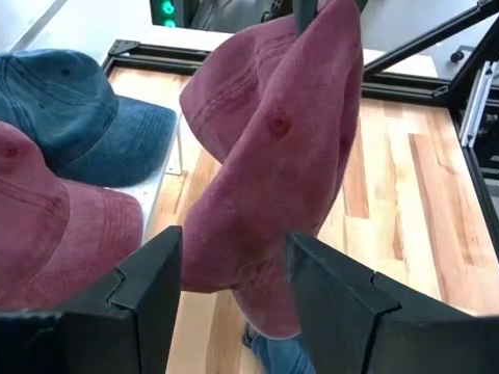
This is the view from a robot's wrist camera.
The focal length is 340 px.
> By how much should the gripper move forward to bring its tips level with the hat at (100, 131)?
A) 17 cm B) 31 cm
B)
> If the hand keeps moving straight where it points, how far until the fingertips are level with the maroon cap at (270, 97)?
A) 6 cm B) 4 cm
B)
> Which way should the end effector shift to line up with the hat at (100, 131), left or right?
A) left B) right
A)
